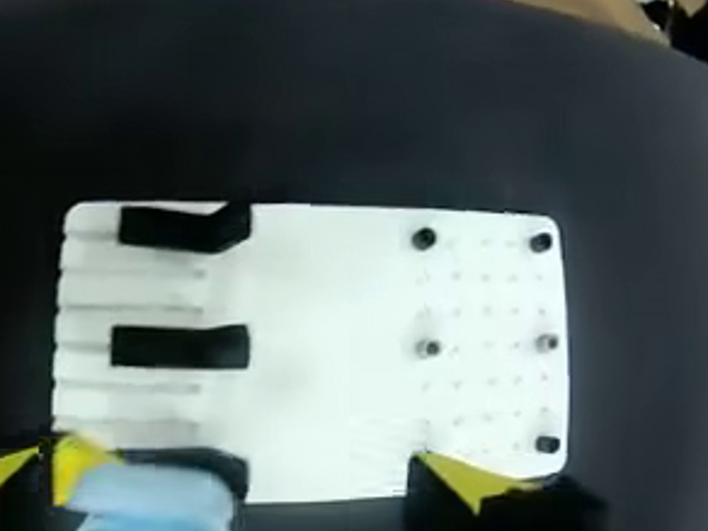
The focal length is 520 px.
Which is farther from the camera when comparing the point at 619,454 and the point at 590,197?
the point at 590,197

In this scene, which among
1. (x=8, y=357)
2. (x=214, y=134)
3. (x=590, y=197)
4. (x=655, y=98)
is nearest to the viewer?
(x=8, y=357)

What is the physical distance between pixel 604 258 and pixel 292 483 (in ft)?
0.822

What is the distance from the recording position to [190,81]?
288 mm

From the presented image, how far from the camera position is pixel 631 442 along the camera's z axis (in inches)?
12.01

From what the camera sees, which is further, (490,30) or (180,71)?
(490,30)

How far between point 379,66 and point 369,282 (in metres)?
0.145

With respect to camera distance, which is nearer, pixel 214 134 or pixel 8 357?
pixel 8 357

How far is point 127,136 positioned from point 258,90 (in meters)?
0.084

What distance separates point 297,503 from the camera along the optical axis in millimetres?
248

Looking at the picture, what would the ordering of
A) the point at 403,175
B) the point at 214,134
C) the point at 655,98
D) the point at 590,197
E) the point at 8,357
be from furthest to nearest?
the point at 655,98, the point at 590,197, the point at 403,175, the point at 214,134, the point at 8,357

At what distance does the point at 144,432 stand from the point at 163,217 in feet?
0.364

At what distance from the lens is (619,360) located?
0.315m

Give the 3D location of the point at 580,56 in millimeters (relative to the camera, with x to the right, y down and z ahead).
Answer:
(195, -168, 370)

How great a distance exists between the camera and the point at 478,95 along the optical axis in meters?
0.332

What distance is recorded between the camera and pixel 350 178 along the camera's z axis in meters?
0.295

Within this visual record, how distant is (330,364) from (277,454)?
5.4 cm

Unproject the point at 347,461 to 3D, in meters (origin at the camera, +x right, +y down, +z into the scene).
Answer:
(0.000, 0.102, 0.256)

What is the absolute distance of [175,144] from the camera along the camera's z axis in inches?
10.88

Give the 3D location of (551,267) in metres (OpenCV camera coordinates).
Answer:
(0.126, 0.001, 0.309)

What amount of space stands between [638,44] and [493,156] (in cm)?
24.3

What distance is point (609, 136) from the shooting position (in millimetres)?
356

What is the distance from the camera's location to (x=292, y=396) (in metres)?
0.256
